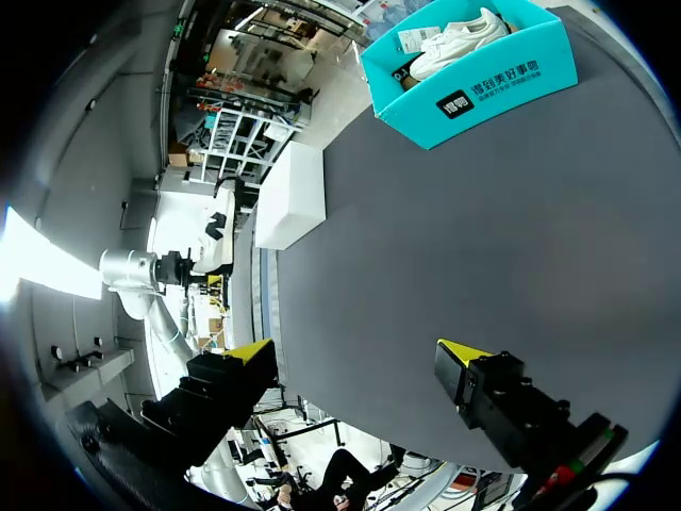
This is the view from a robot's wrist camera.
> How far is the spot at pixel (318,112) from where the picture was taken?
~272.3 cm
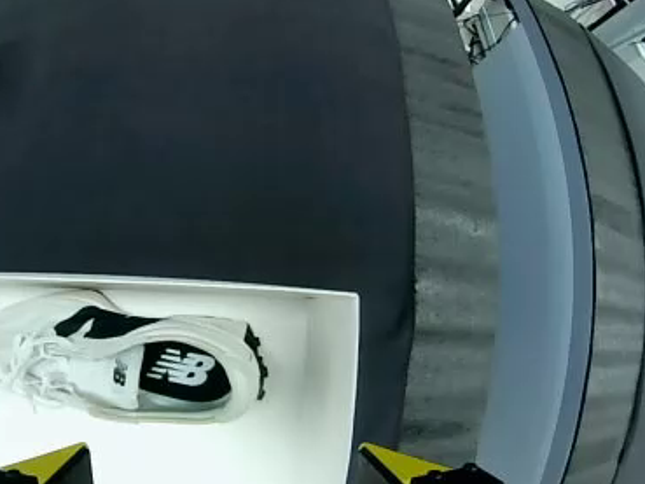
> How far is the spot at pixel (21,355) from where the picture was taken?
~22.2 cm
